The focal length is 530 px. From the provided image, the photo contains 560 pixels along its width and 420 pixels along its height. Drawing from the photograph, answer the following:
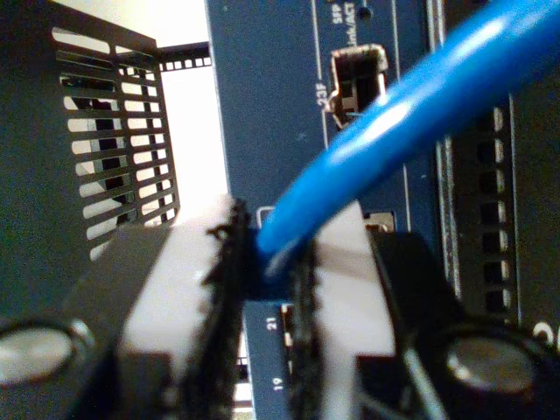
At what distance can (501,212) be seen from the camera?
10.4 cm

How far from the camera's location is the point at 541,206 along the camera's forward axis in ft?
0.34

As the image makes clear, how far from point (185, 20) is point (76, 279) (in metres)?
0.52

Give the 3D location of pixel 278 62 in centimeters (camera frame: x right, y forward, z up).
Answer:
(-0.2, 11.6, 3.2)

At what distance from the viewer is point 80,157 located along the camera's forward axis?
362 mm

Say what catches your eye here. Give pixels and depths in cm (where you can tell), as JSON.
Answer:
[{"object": "black vented panel", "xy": [113, 132], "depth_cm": 41.6}, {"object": "SFP port", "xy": [357, 80], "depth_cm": 11.5}, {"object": "bright-blue cable", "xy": [410, 114]}]

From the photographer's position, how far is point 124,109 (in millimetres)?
439

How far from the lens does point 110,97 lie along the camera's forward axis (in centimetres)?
41.6

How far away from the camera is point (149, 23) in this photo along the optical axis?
763 mm

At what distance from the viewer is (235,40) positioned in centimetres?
11.6

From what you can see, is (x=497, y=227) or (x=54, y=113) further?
(x=54, y=113)

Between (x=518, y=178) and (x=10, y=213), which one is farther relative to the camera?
(x=10, y=213)

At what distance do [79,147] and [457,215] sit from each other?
323mm

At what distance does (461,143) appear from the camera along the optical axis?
0.10 meters

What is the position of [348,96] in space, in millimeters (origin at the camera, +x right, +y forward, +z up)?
(13, 115, 24)

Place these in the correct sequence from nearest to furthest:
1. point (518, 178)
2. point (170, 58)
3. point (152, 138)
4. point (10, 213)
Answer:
point (518, 178)
point (10, 213)
point (152, 138)
point (170, 58)

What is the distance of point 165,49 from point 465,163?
2.496 feet

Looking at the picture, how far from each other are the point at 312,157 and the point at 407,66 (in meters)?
0.03
